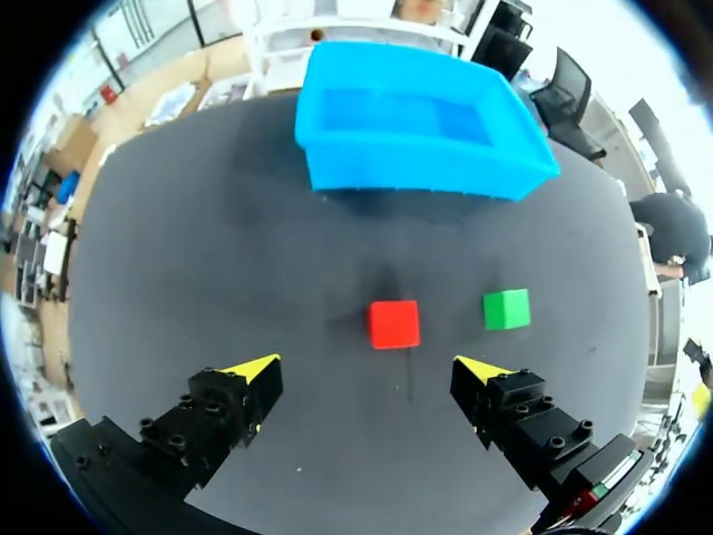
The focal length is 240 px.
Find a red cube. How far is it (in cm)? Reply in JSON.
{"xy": [394, 322], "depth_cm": 14.6}
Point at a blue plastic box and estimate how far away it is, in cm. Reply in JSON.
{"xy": [418, 126], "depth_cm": 21.9}
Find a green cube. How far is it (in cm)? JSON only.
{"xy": [506, 309], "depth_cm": 15.8}
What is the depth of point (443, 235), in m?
0.196
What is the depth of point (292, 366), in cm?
16.0
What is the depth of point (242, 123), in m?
0.203
